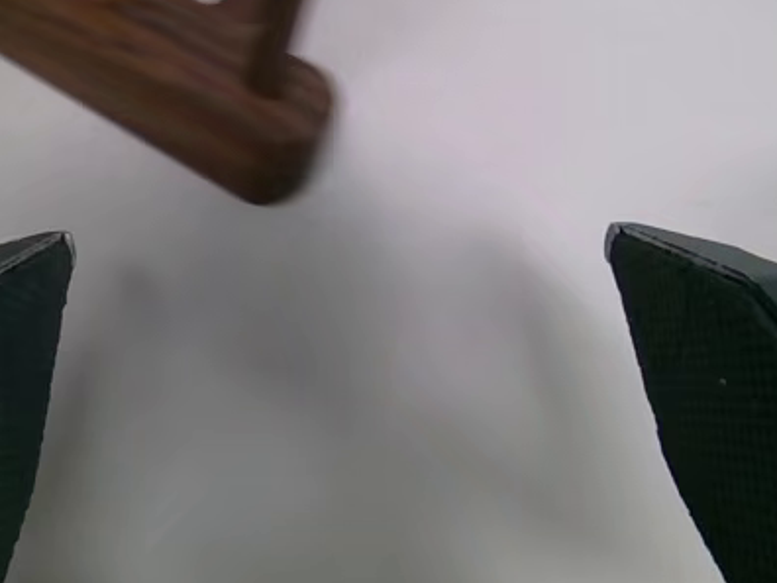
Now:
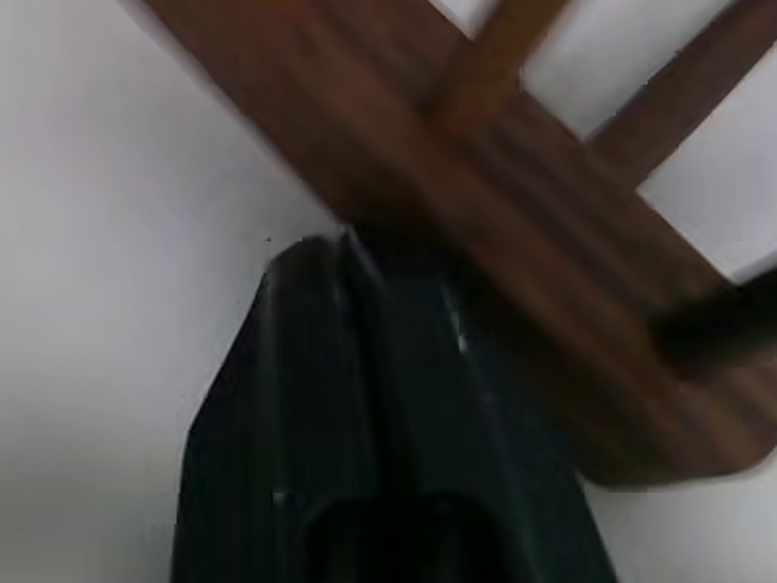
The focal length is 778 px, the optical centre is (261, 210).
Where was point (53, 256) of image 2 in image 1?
out of view
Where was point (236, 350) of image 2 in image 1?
on the gripper
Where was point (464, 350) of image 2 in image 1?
on the gripper
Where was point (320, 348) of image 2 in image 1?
on the gripper
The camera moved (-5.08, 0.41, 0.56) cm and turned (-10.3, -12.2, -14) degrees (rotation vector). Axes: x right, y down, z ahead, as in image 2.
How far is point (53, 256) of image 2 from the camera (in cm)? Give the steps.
Same point in image 1: out of view, so can't triangulate
Depth by eye: about 10.9 cm
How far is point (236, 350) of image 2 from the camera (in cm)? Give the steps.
Same point in image 1: it moves with the camera, so can't triangulate
Depth by eye: about 7.2 cm
